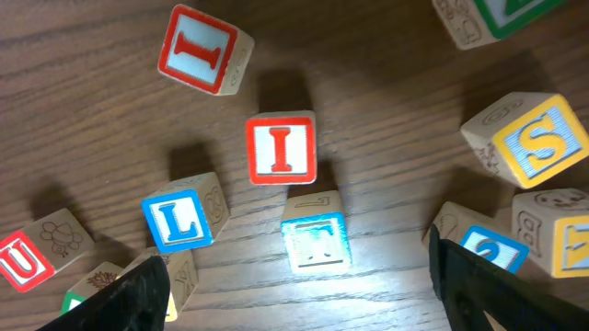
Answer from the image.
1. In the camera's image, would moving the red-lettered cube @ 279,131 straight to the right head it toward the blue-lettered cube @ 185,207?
no
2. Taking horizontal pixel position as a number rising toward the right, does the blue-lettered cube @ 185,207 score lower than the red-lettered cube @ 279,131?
yes
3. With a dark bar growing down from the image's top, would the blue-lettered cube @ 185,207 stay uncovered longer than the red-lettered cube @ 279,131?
yes
